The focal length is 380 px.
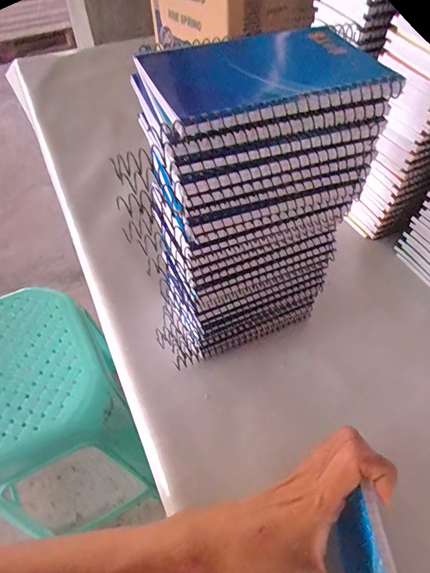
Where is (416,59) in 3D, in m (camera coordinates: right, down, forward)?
(0.181, -0.205, 0.339)

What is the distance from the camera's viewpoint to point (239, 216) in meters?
0.24

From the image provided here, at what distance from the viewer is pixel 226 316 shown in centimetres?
33.3

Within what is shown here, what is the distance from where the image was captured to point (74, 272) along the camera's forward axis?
1.32 meters

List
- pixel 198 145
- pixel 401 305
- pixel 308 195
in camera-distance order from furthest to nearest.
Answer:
1. pixel 401 305
2. pixel 308 195
3. pixel 198 145

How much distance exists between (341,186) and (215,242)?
0.09 m

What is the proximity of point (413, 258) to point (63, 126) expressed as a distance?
52.8cm

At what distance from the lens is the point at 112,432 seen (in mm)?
607

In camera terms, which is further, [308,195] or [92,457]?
[92,457]

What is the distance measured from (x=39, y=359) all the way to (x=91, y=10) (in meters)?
0.79

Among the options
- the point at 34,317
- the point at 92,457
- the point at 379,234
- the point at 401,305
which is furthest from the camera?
the point at 92,457

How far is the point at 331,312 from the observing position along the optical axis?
402 mm

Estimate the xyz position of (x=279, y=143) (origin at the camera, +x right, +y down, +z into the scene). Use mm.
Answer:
(36, -79, 207)

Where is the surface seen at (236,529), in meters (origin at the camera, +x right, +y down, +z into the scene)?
(0.014, 0.159, 0.246)

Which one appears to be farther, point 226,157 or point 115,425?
point 115,425

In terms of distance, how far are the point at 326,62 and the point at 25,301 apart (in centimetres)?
64.0

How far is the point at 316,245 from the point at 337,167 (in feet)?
0.27

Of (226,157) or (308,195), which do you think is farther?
(308,195)

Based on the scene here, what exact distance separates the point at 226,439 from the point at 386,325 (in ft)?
0.70

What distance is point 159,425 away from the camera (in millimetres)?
334

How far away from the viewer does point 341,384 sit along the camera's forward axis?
361mm

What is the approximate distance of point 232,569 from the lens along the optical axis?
0.23 meters

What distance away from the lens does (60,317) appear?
678 mm
